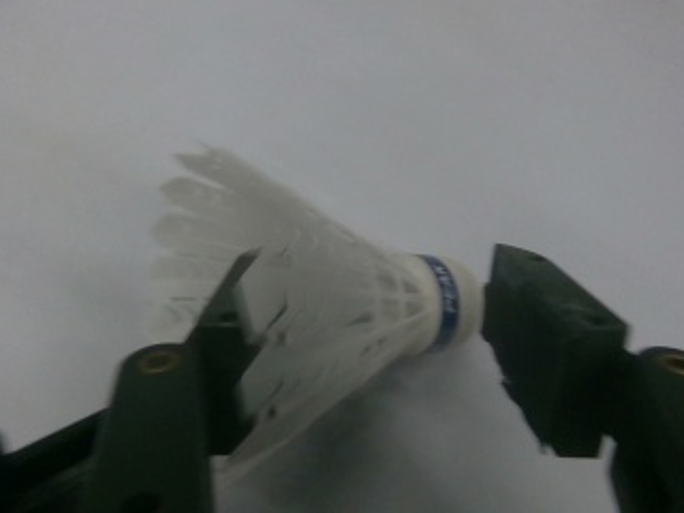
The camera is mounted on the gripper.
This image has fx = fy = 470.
Find the depth of the blue-banded cork. Write "skip" for anything that's not in the picture.
Answer:
The blue-banded cork appears at a camera distance of 9.2cm.
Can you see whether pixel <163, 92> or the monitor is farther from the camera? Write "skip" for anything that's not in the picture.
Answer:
skip
What's the depth of pixel <625, 219> in this frame?
Answer:
Pixel <625, 219> appears at a camera distance of 17.6cm.
